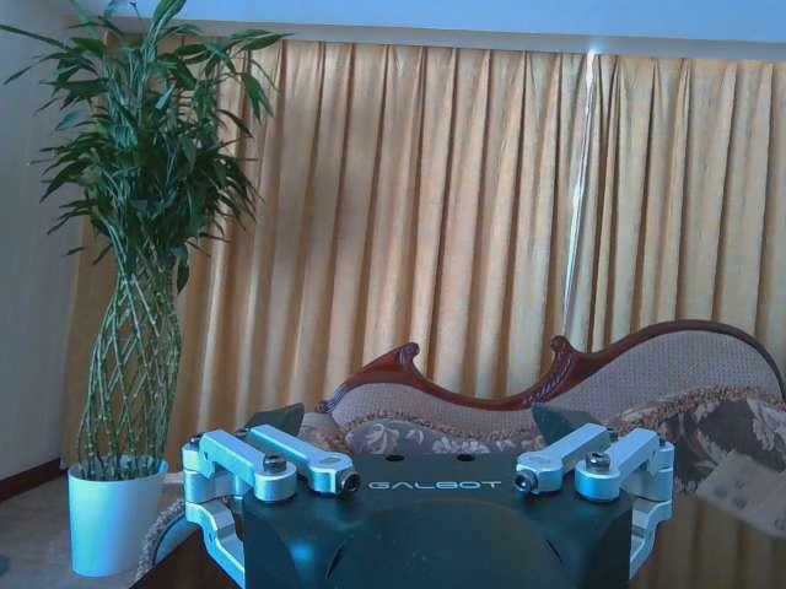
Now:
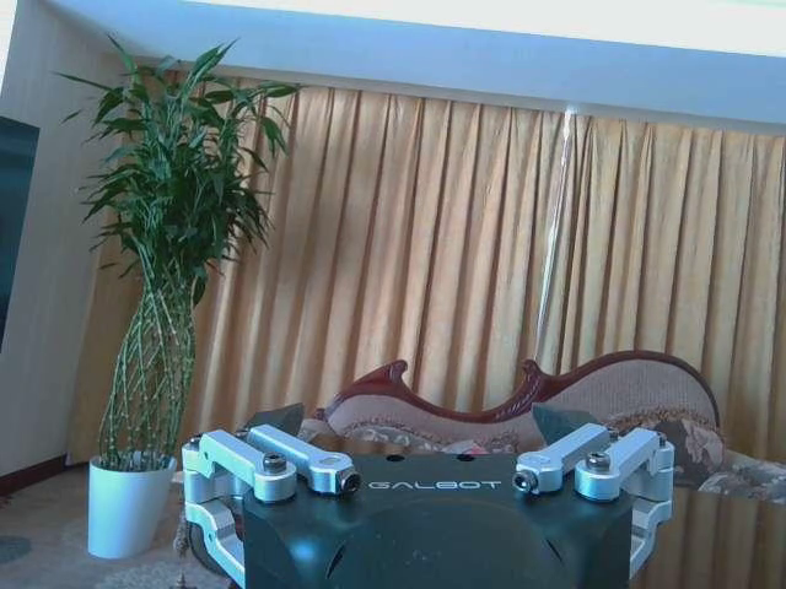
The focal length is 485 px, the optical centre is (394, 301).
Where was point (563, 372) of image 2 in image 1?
[595, 349]
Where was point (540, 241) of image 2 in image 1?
[564, 202]
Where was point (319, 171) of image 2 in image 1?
[313, 137]
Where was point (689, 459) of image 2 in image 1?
[759, 446]
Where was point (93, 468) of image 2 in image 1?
[72, 477]
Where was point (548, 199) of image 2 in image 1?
[571, 154]
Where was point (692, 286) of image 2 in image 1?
[740, 245]
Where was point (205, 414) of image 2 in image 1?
[203, 412]
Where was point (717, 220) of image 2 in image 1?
[769, 167]
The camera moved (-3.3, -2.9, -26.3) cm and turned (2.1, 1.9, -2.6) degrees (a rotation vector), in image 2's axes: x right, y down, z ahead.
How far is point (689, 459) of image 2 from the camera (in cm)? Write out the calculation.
Same point in image 1: (759, 446)
Lens distortion: small
Corrected for the turn = (759, 446) rotated by (-2.1, -1.9, 2.6) degrees = (731, 478)
Disparity in x = 731 - 689 = 42 px
Pixels from centre = 731 - 394 = 337 px
Depth = (focal length * move right - pixels from centre * move ahead) / disparity = (485 * (-3.3) - 337 * (-26.3)) / 42 = (-1600.5 - (-8863.1)) / 42 = 7262.6 / 42 = 172.9 cm
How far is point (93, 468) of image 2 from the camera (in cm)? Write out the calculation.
Same point in image 1: (72, 477)
Lens distortion: small
Corrected for the turn = (72, 477) rotated by (-2.1, -1.9, 2.6) degrees = (35, 486)
Disparity in x = 35 - 93 = -58 px
Pixels from centre = 35 - 394 = -359 px
Depth = (focal length * move right - pixels from centre * move ahead) / disparity = (485 * (-3.3) - (-359) * (-26.3)) / (-58) = (-1600.5 - 9441.7) / (-58) = -11042.2 / (-58) = 190.4 cm
